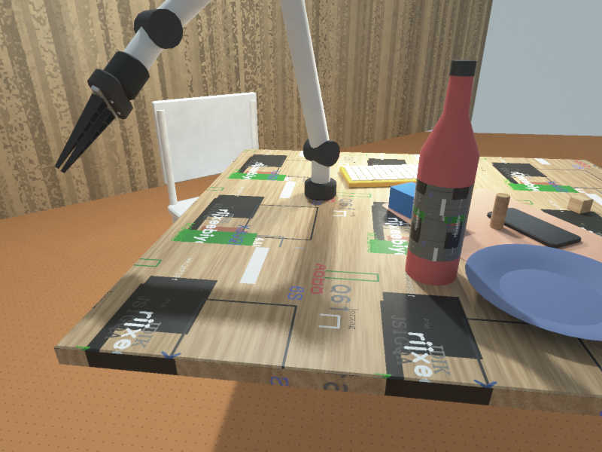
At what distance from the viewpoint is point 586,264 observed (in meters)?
0.608

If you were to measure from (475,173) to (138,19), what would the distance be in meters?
0.547

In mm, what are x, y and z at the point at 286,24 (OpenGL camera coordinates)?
(-26, 359, -722)

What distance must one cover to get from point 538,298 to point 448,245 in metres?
0.138

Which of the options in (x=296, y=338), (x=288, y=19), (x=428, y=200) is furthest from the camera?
(x=288, y=19)

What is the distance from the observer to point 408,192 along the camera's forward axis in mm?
803

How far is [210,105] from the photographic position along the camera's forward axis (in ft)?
5.092

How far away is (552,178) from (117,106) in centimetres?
100.8

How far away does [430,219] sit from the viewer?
552mm

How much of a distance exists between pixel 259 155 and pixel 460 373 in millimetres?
915

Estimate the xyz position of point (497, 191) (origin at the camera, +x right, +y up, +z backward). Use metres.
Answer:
(0.455, 0.079, -0.941)

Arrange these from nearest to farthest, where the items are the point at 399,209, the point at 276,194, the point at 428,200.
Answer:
the point at 428,200 → the point at 399,209 → the point at 276,194

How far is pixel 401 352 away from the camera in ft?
1.528

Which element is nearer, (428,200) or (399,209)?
(428,200)

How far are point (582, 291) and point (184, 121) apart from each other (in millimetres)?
1347

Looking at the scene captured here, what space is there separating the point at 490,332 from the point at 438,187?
0.191m

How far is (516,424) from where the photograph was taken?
1.225m

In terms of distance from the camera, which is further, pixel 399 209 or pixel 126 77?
pixel 399 209

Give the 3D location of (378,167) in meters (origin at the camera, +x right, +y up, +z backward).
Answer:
(0.200, 0.152, -1.053)

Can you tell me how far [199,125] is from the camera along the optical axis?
1552mm

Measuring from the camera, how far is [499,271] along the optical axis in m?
0.610

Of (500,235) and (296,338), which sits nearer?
(296,338)

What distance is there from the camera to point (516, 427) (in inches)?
47.85
